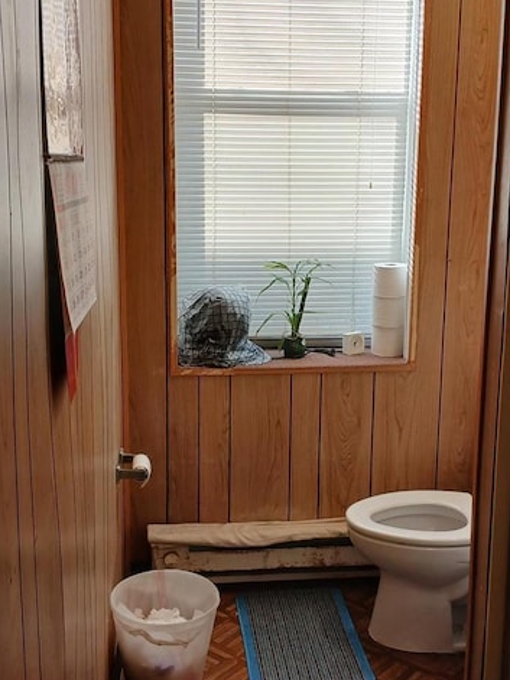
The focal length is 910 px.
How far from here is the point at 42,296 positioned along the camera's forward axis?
1.24 meters

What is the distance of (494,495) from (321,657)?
1.33 m

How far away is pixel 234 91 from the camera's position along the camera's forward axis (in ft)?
10.5

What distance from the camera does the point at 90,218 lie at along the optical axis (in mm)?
1772

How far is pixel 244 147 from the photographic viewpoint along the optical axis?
3.24 meters

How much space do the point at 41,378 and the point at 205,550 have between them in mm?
2044

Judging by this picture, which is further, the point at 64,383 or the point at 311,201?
the point at 311,201

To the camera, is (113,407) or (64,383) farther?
(113,407)

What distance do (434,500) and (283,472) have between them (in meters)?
0.54

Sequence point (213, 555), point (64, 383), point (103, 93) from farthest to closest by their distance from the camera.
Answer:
point (213, 555), point (103, 93), point (64, 383)

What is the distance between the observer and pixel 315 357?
332 cm

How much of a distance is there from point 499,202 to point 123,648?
1.51 metres

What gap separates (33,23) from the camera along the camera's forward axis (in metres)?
1.19

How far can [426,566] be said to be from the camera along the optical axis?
107 inches

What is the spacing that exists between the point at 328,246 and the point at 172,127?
721 millimetres

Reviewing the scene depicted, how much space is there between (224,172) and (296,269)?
0.44 meters

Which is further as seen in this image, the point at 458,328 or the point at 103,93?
the point at 458,328

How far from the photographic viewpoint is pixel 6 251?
991mm

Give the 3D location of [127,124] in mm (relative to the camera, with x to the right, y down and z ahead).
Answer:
(-415, -705, 3005)

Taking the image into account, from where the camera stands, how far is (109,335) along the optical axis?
2454 mm

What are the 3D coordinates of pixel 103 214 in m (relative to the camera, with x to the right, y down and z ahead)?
(-0.38, -0.31, 2.29)

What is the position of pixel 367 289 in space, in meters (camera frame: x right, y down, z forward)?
(0.42, -0.19, 3.40)

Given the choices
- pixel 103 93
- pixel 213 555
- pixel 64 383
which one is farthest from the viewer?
pixel 213 555
